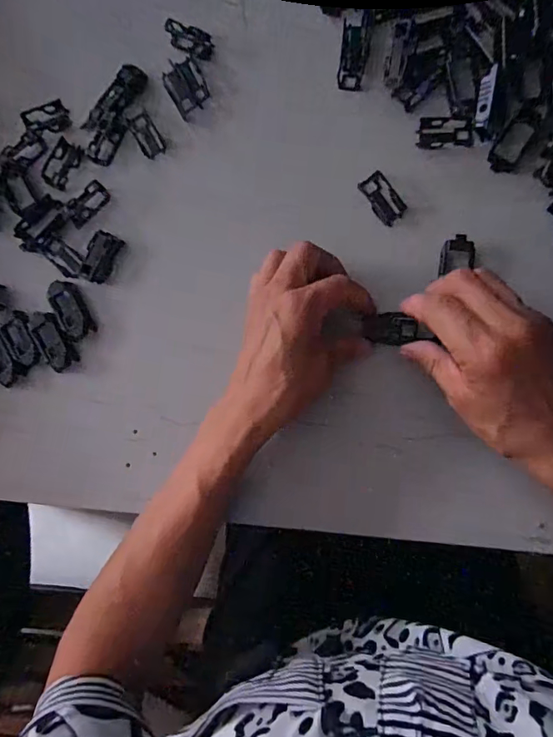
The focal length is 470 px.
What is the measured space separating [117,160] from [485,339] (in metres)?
0.33

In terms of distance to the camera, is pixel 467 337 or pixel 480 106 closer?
pixel 467 337

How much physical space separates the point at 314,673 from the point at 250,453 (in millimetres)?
126

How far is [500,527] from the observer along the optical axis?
0.34 meters

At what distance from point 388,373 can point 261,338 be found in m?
0.11

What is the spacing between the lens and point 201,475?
30.4cm

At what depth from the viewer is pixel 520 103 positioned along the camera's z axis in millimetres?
348

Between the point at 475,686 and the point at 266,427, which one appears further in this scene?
the point at 266,427

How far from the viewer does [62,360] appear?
0.38m

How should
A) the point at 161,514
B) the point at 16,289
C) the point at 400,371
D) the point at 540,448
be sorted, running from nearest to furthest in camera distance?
the point at 540,448 < the point at 161,514 < the point at 400,371 < the point at 16,289

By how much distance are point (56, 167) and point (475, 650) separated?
0.47 metres

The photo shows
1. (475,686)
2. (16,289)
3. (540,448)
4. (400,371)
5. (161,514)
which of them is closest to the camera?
(475,686)

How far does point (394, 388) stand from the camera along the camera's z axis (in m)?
0.35

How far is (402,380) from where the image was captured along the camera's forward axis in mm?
350

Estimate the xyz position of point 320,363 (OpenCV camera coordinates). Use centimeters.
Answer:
(3.1, -0.4, 32.9)

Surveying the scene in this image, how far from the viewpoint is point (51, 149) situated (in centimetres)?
39.8

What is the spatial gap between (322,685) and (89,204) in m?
0.37

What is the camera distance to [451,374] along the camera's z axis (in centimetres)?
29.5

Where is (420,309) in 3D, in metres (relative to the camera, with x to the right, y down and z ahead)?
(0.090, -0.037, 0.293)

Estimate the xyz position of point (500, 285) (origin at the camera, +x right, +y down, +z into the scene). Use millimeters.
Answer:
(134, -50, 281)

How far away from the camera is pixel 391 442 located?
35.9 cm

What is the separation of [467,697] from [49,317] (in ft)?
1.22

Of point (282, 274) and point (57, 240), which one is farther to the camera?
point (57, 240)
